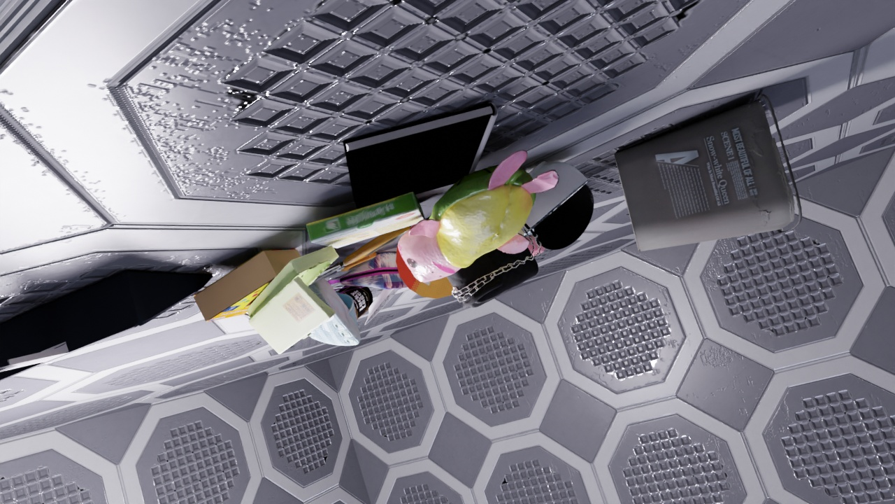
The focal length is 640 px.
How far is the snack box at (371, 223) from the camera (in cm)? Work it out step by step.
Edge pixels: (309, 240), (420, 206)
Real span ~ 14.9 cm
Apparent span = sqrt((420 - 309)**2 + (240 - 206)**2) = 116 px
Depth = focal length * real span / apparent span = 640 * 14.9 / 116 = 82.2 cm
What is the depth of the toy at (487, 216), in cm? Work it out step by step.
Edge pixels: (399, 255), (558, 180)
Real span ~ 21.4 cm
Apparent span = sqrt((558 - 399)**2 + (255 - 180)**2) = 176 px
Depth = focal length * real span / apparent span = 640 * 21.4 / 176 = 77.8 cm
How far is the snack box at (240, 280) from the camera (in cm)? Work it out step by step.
Edge pixels: (202, 314), (299, 252)
Real span ~ 16.0 cm
Apparent span = sqrt((299 - 202)**2 + (314 - 252)**2) = 115 px
Depth = focal length * real span / apparent span = 640 * 16.0 / 115 = 89.0 cm
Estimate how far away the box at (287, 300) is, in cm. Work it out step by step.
Edge pixels: (256, 332), (337, 254)
Real span ~ 15.1 cm
Apparent span = sqrt((337 - 256)**2 + (332 - 254)**2) = 112 px
Depth = focal length * real span / apparent span = 640 * 15.1 / 112 = 86.3 cm
